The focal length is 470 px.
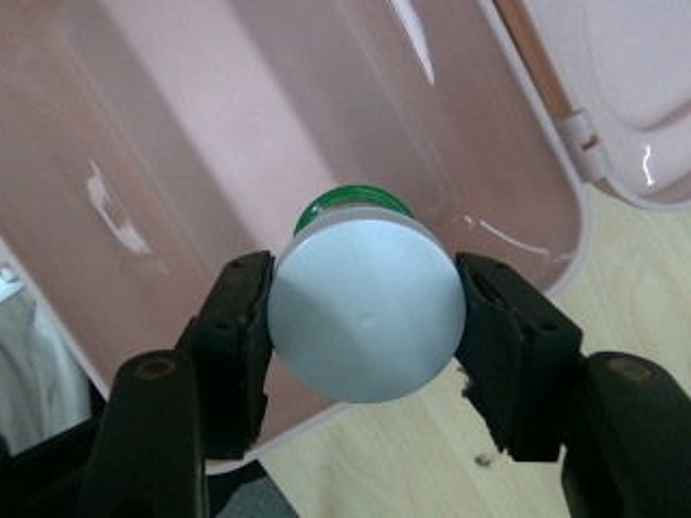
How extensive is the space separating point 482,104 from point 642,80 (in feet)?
0.20

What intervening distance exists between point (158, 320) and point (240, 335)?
0.22 meters

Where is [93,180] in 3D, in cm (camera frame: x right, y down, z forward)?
(-13.2, -4.1, 23.9)

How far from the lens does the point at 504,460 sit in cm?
29.7

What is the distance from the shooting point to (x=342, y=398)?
94mm

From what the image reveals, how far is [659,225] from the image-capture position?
27.3 centimetres

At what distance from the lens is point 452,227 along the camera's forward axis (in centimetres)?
26.5

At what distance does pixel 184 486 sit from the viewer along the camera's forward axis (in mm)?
47

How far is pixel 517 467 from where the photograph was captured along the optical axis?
298 mm

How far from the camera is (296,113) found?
25.1 centimetres

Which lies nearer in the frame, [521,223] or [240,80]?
[521,223]

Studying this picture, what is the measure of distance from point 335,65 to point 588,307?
0.20 m

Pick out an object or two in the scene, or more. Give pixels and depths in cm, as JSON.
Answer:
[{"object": "round grey-white cap", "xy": [366, 314], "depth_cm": 9.0}, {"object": "box", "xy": [132, 139], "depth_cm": 24.8}]

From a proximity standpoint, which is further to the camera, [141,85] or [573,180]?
[141,85]

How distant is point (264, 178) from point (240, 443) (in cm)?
19.8

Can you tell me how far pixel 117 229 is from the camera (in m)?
0.25

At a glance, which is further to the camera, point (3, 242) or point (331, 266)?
point (3, 242)

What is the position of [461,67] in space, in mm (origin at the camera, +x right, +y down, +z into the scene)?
(37, -61, 152)
